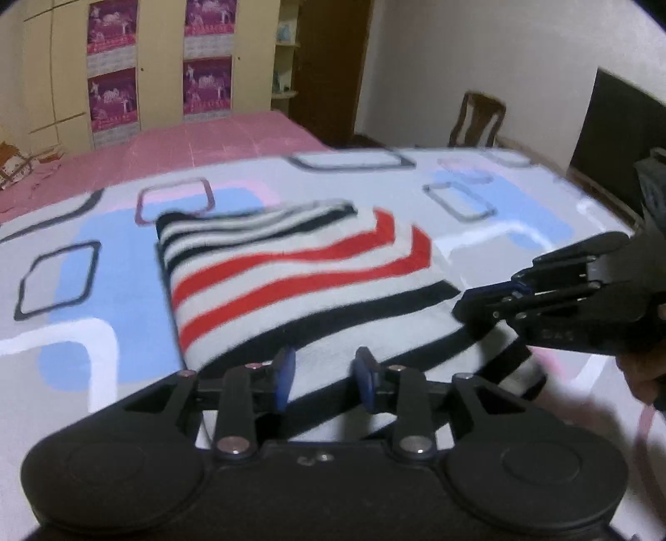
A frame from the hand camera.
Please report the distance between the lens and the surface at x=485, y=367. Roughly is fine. 18 cm
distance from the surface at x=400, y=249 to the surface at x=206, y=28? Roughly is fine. 249 cm
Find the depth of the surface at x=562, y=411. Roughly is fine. 19 cm
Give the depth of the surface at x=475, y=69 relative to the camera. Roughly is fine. 185 cm
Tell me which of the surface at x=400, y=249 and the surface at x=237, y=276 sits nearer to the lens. The surface at x=237, y=276
